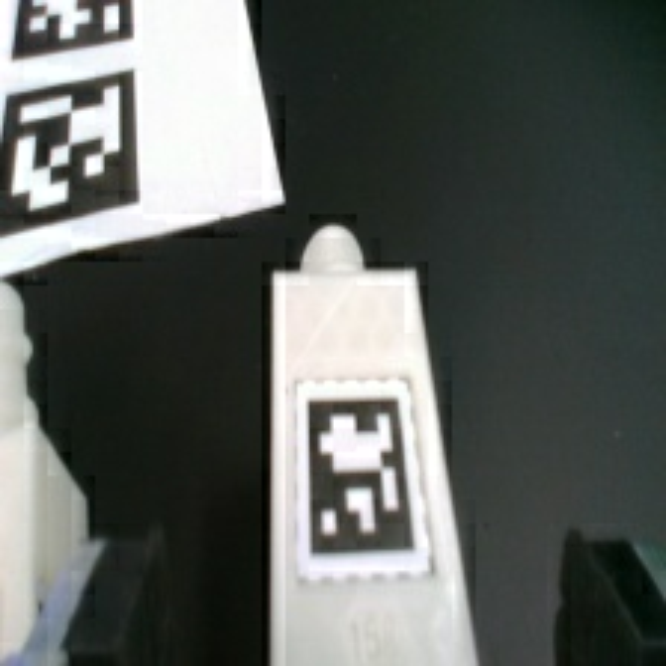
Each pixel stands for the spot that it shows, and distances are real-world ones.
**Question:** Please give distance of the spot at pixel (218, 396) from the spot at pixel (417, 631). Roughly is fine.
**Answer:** Roughly 8 cm.

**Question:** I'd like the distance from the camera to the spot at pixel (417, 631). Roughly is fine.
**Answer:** Around 8 cm.

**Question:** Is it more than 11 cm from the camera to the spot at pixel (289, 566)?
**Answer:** no

